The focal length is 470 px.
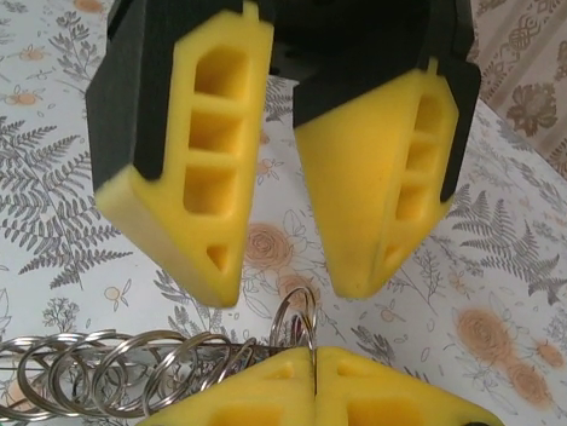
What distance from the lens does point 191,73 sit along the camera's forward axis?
87 millimetres

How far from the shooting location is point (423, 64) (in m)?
0.115

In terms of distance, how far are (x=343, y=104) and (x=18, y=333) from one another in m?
0.213

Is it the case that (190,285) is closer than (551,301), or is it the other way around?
(190,285)

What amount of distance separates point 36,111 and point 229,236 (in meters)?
0.318

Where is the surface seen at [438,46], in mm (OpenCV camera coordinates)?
(39, -42, 116)

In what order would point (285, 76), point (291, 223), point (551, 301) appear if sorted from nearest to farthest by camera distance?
1. point (285, 76)
2. point (291, 223)
3. point (551, 301)

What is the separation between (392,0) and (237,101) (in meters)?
0.055

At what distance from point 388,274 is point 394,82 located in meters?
0.051

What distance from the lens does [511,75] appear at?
0.589 m

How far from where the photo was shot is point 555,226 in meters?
0.458

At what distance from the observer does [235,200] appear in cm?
9.9

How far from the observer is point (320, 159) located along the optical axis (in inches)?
5.77

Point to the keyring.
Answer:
[100,366]

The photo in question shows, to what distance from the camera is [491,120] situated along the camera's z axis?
56.7 centimetres

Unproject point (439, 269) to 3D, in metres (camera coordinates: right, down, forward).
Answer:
(0.124, 0.045, 0.372)

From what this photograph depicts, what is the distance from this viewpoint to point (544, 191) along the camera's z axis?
1.624 feet

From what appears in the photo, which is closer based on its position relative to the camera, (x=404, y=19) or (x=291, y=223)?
(x=404, y=19)
